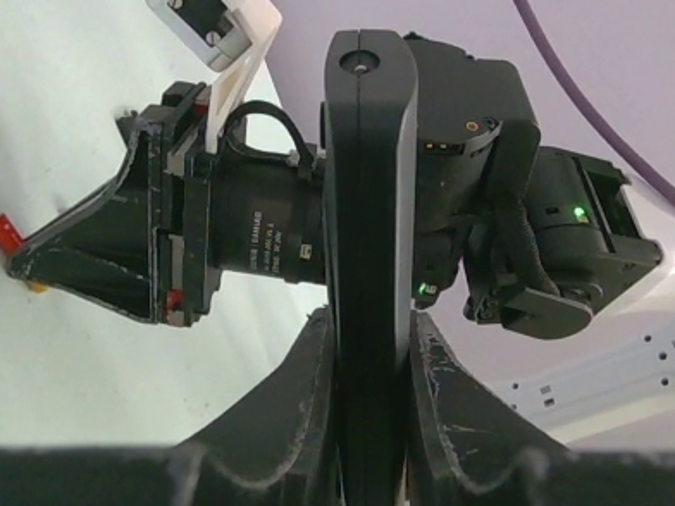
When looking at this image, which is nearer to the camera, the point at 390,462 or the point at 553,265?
the point at 390,462

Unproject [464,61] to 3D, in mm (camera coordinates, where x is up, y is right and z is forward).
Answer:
(72, 47, 245)

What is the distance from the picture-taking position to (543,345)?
0.844 metres

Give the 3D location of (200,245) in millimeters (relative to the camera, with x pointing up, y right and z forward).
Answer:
(4, -57, 289)

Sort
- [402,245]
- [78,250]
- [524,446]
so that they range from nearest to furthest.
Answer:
[524,446] → [402,245] → [78,250]

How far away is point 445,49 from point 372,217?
17.1 centimetres

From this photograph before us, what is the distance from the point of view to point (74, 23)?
449mm

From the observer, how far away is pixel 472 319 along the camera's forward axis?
0.306 metres

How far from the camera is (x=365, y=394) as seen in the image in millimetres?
113

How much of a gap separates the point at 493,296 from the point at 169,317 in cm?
14.4

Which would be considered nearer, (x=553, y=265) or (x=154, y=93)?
(x=553, y=265)

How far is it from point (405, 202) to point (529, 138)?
166 mm

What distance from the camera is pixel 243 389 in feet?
1.687

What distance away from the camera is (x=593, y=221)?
0.964ft

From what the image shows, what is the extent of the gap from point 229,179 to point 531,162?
12.4cm

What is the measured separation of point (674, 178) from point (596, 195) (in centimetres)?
53.0

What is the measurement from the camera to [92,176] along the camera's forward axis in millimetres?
419

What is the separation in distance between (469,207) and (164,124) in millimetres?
128

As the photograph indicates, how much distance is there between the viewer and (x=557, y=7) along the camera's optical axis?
0.758 metres

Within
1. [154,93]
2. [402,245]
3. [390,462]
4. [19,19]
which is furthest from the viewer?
[154,93]

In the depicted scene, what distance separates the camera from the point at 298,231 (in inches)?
11.45

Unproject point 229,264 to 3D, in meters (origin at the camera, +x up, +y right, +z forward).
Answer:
(-0.005, -0.048, 0.304)

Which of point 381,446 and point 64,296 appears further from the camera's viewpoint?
point 64,296
